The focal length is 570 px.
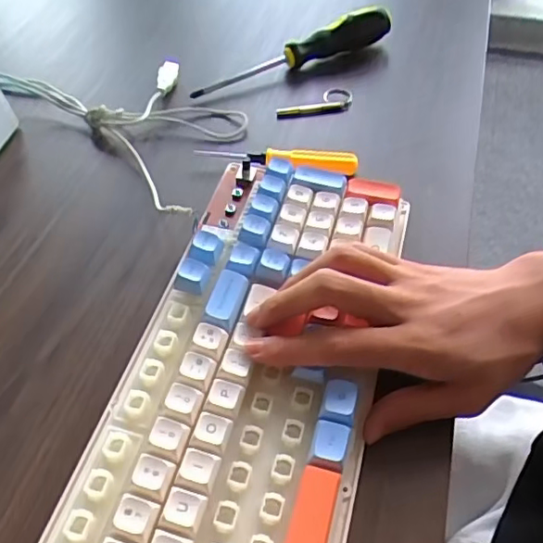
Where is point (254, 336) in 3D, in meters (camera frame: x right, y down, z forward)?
(-0.009, 0.036, 0.313)

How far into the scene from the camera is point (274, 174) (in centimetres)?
38.3

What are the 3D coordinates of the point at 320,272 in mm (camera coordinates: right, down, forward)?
(25, 1, 293)

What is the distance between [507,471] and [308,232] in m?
0.251

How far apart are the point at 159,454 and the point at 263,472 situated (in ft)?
0.167

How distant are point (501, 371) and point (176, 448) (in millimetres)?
170

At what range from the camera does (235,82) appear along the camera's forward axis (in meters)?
0.510

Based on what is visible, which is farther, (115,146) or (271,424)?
(115,146)

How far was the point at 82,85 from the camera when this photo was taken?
0.711 metres

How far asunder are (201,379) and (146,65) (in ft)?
1.502

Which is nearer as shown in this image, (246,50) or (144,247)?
(144,247)

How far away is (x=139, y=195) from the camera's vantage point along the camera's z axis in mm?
424

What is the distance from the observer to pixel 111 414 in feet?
0.976

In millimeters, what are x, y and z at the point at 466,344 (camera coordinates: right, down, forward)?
(99, 37, 291)

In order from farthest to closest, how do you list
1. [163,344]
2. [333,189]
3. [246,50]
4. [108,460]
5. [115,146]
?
[246,50]
[115,146]
[333,189]
[163,344]
[108,460]

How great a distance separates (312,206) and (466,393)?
154 mm

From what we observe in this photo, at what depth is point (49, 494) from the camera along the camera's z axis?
29.3cm

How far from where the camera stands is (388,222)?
368mm

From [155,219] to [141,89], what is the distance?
36.1 cm

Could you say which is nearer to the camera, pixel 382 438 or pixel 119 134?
pixel 382 438

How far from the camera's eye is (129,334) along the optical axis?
13.98 inches

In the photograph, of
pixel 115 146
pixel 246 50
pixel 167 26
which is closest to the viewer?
pixel 115 146

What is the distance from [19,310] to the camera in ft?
1.266
